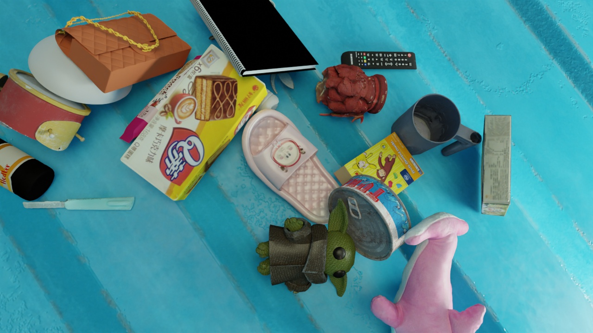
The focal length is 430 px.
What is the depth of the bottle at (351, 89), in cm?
73.8
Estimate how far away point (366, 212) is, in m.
0.633
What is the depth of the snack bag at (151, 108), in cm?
70.1
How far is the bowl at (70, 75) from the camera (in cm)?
66.2
